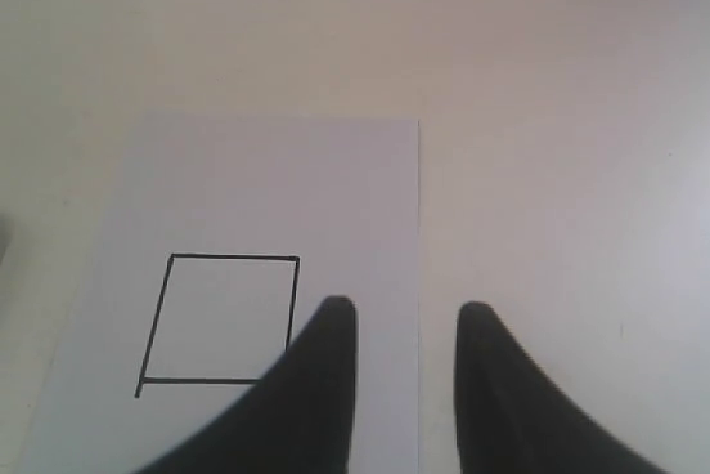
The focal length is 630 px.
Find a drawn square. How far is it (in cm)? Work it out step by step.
Location: (221, 327)
Edges: (151, 325), (289, 329)
Span in the image = √((289 - 151)² + (329 - 325)²) = 138 px
Real span ≈ 8.6 cm
Distance from the camera = focal length · real span / span in the image = 630 · 8.6 / 138 = 39.3 cm
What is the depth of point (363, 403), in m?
0.38
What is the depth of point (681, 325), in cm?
40.9
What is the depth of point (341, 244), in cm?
43.8
